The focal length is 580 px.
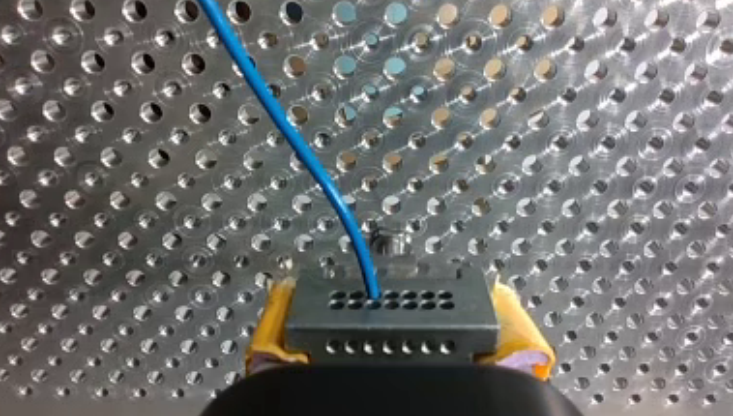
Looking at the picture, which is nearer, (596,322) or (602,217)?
(602,217)

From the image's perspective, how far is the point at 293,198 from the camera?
0.858 feet

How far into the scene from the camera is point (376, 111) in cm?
24.4

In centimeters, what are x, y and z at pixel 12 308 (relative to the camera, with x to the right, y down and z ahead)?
(-17.3, 4.9, 29.1)

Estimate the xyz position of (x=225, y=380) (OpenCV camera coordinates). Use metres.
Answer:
(-0.074, 0.091, 0.309)

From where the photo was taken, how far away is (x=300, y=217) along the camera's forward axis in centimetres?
26.5

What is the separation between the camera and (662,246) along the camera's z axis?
0.876ft

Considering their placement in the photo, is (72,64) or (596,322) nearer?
(72,64)

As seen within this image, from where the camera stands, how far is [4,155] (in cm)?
25.6

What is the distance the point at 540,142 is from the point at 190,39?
0.149 metres

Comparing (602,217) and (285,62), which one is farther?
(602,217)

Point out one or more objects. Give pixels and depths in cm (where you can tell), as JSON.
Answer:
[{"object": "perforated tabletop", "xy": [612, 165], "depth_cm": 25.1}, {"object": "blue cable", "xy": [291, 130]}, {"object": "grey connector", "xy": [391, 314]}]

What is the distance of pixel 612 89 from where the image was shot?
238 mm

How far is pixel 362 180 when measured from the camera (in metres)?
0.257

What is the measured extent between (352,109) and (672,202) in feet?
0.485

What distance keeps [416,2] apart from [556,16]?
54 mm

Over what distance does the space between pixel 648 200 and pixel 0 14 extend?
0.912 feet

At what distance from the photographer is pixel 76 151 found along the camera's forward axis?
255 mm
